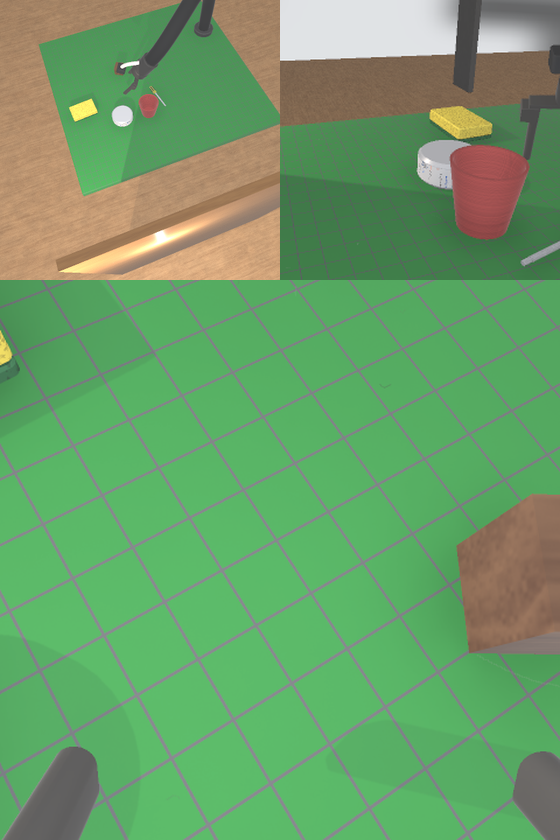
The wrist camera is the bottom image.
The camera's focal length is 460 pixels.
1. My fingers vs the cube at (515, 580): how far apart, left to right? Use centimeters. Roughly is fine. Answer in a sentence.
The sideways correction needed to align the end effector with the cube at (515, 580) is 6 centimeters right.
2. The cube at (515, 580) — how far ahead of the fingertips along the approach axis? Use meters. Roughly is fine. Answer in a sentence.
Ignoring sideways offset, the cube at (515, 580) is ahead of the fingertips along the gripper's axis by 0.04 meters.
